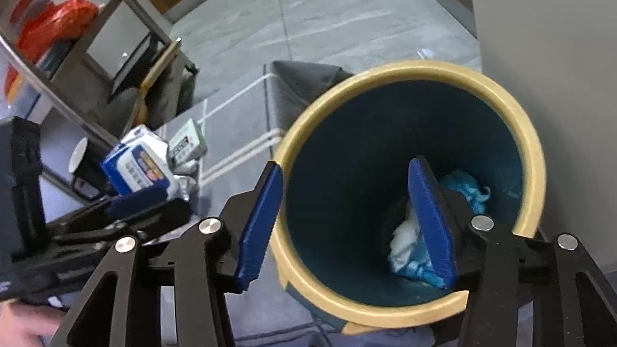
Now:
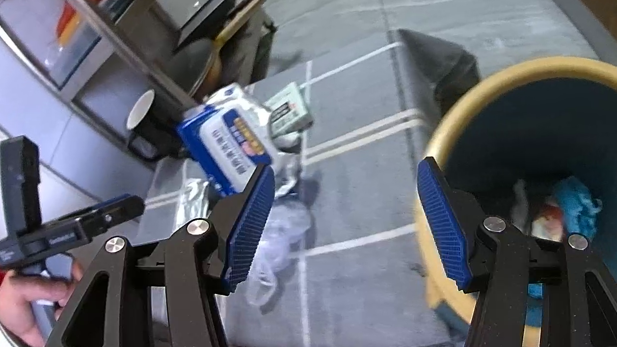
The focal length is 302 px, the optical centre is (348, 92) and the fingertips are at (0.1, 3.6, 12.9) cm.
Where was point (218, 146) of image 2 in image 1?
[130, 176]
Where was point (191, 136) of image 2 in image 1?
[111, 169]
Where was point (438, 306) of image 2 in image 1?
[288, 289]
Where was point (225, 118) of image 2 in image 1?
[133, 152]
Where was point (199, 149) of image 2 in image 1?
[118, 180]
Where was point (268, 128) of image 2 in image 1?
[169, 158]
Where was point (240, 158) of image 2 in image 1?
[147, 183]
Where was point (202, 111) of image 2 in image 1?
[118, 148]
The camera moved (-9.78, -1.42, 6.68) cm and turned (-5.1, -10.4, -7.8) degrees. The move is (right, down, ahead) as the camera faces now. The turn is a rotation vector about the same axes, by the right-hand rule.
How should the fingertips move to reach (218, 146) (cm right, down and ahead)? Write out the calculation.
In image 1: (130, 176)
Lens distortion: too large to triangulate
Depth by eye ≈ 30.5 cm
Right of the camera ≈ -14.2 cm
Down from the camera ≈ 6.0 cm
From the fingertips = (right, down, depth) - fingertips = (-14.2, 6.0, 30.5) - (0.1, 3.6, 12.9) = (-14.3, 2.4, 17.6) cm
Would closing now pinch that exact spot? no
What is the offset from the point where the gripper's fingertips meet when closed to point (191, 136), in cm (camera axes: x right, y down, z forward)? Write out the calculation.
In image 1: (111, 169)
Lens distortion: too large to triangulate
Depth by eye ≈ 30.6 cm
Right of the camera ≈ -17.7 cm
Down from the camera ≈ 5.0 cm
From the fingertips = (right, down, depth) - fingertips = (-17.7, 5.0, 30.6) - (0.1, 3.6, 12.9) = (-17.8, 1.4, 17.7) cm
Would closing now pinch that exact spot? no
